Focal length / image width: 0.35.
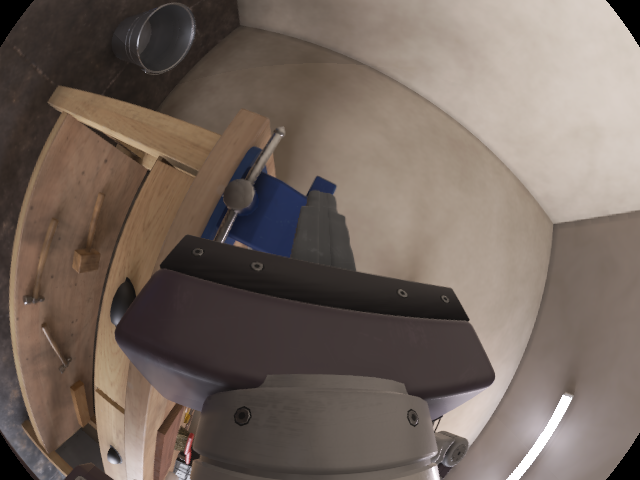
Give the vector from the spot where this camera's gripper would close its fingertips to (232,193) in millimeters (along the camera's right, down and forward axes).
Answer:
(-75, -12, -2)

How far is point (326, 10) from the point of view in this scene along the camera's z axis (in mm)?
722

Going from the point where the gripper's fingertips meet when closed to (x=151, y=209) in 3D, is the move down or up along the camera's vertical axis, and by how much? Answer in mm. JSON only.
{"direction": "up", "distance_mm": 21}

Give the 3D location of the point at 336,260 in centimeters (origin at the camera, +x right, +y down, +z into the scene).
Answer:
(0.7, 0.9, 10.0)

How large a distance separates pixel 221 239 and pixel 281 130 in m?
0.118

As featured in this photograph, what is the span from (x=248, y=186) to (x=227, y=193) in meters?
0.020

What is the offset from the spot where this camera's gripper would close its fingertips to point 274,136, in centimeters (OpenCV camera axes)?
(-4.3, -7.1, 1.5)

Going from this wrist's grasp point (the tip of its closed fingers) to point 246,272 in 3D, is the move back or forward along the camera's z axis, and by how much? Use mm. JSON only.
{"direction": "back", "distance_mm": 119}

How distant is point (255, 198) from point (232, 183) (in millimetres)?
25

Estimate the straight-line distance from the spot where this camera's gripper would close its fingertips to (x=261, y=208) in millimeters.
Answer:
66

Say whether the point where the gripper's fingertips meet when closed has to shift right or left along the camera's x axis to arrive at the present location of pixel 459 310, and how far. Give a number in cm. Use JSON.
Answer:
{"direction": "right", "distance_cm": 5.5}

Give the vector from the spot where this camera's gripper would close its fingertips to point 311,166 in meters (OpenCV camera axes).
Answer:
(-0.036, -0.284, 0.739)

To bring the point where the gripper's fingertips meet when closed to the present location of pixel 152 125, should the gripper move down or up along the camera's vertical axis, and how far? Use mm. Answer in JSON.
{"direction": "up", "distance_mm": 179}

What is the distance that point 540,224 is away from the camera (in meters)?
1.172

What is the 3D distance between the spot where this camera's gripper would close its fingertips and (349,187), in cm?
79.2

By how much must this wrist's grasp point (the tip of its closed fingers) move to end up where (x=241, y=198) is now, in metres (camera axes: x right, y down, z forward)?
(-0.067, -0.007, -0.001)

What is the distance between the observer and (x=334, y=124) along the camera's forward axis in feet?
3.128

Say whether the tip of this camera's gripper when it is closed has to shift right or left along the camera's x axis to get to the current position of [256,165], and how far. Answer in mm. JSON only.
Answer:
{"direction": "left", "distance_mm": 58}

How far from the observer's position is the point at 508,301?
3.467ft

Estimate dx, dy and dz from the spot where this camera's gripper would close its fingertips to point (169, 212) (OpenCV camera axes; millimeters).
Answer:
(-238, -15, 117)
